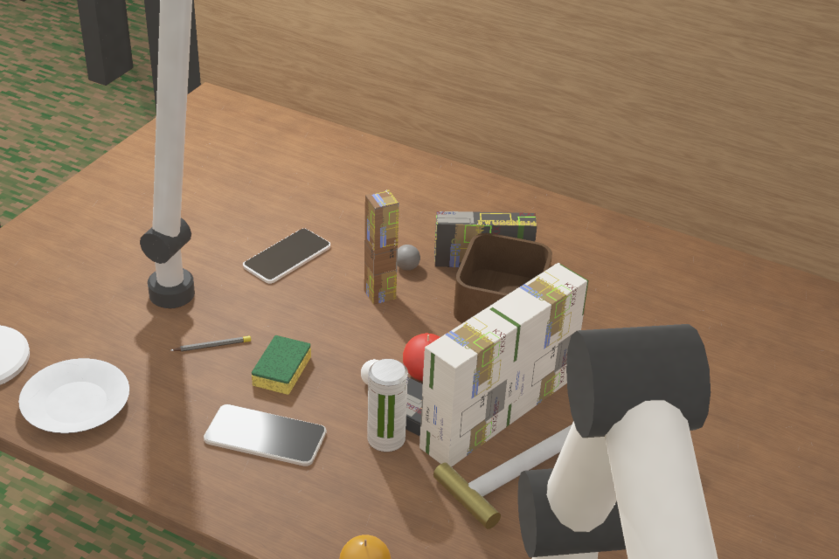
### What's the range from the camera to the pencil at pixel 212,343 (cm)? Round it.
The camera sees the pencil at pixel 212,343 at a depth of 189 cm.

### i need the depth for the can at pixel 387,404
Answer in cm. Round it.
The photo places the can at pixel 387,404 at a depth of 167 cm.

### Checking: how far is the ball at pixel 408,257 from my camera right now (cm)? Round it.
Along the camera's viewing axis, the ball at pixel 408,257 is 203 cm out.

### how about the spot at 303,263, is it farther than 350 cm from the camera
No.

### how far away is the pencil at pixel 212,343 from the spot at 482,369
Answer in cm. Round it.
As the crow flies, the spot at 482,369 to the pencil at pixel 212,343 is 46 cm.

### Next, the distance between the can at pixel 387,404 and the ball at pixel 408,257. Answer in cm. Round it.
The real-world distance between the can at pixel 387,404 and the ball at pixel 408,257 is approximately 41 cm.

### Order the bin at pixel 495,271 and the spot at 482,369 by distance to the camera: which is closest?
Checking the bin at pixel 495,271 against the spot at 482,369, the one with less depth is the spot at 482,369.

